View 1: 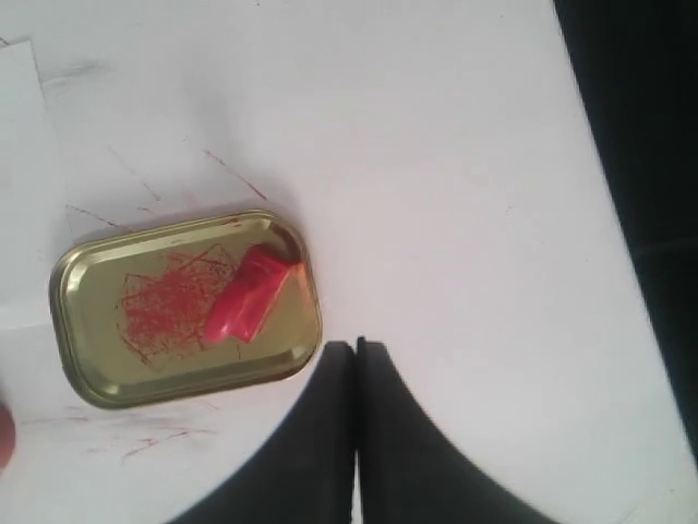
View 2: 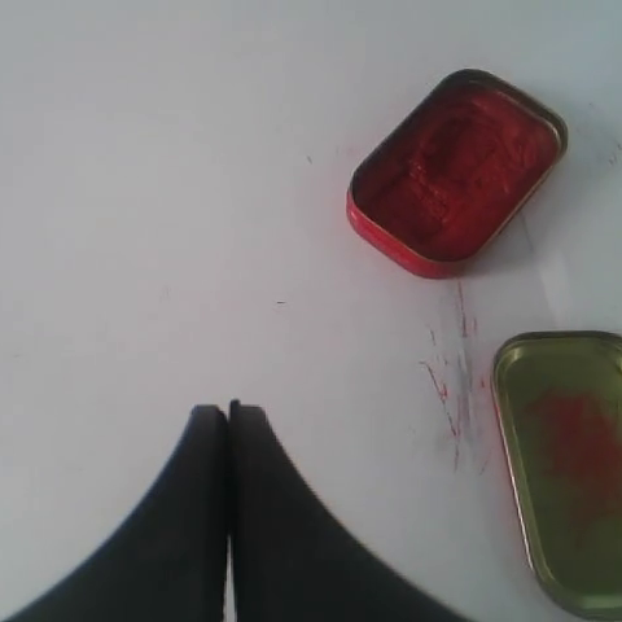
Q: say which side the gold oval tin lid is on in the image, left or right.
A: Right.
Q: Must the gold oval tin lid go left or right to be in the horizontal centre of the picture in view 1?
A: Right.
